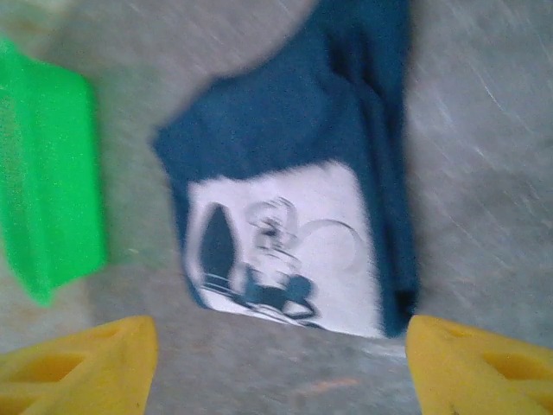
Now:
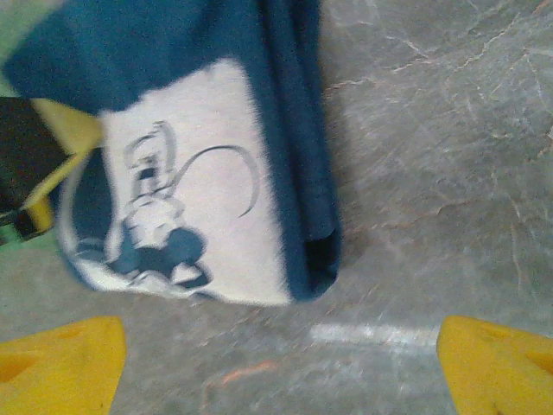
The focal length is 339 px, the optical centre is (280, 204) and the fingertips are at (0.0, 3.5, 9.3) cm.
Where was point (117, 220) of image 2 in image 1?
[241, 263]
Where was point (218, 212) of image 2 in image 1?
[327, 267]
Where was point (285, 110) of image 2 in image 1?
[383, 201]
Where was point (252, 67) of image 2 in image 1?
[358, 168]
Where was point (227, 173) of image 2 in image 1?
[336, 241]
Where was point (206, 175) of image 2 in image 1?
[319, 241]
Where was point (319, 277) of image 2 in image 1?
[403, 319]
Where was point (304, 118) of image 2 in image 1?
[396, 206]
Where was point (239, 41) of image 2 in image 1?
[349, 148]
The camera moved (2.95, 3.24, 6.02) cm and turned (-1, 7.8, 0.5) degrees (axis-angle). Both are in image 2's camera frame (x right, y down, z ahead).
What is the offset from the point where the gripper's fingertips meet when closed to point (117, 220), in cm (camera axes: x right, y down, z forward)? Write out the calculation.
In image 1: (241, 263)
Lens distortion: small
Without the rotation = (241, 263) rotated by (1, -7.8, -0.5) degrees = (194, 259)
Disparity in x = 194 - 117 = 77 px
Pixels from centre = 194 - 280 = -86 px
Depth = (focal length * move right - pixels from centre * move ahead) / disparity = (339 * 2.95 - (-86) * 6.02) / 77 = (1000.05 - (-517.72)) / 77 = 1517.77 / 77 = 19.7 cm
Right of the camera = (x - centre x) * depth / focal length = (117 - 280) * 19.7 / 339 = -9.5 cm
Down from the camera = (y - centre y) * depth / focal length = (220 - 204) * 19.7 / 339 = 0.9 cm
Offset = (right, down, depth) - fingertips = (-9.5, 0.9, 19.7) - (0.0, 3.5, 9.3) = (-9.5, -2.6, 10.4) cm
Would closing now pinch that exact spot? no
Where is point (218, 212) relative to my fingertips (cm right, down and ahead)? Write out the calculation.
In image 1: (327, 267)
Lens distortion: small
Without the rotation = (327, 267) rotated by (1, -7.8, -0.5) degrees = (281, 260)
Disparity in x = 281 - 218 = 63 px
Pixels from centre = 281 - 280 = 1 px
Depth = (focal length * move right - pixels from centre * move ahead) / disparity = (339 * 2.95 - 1 * 6.02) / 63 = (1000.05 - 6.02) / 63 = 994.03 / 63 = 15.8 cm
Right of the camera = (x - centre x) * depth / focal length = (218 - 280) * 15.8 / 339 = -2.9 cm
Down from the camera = (y - centre y) * depth / focal length = (212 - 204) * 15.8 / 339 = 0.4 cm
Offset = (right, down, depth) - fingertips = (-2.9, 0.4, 15.8) - (0.0, 3.5, 9.3) = (-2.9, -3.1, 6.5) cm
Would closing now pinch that exact spot? no
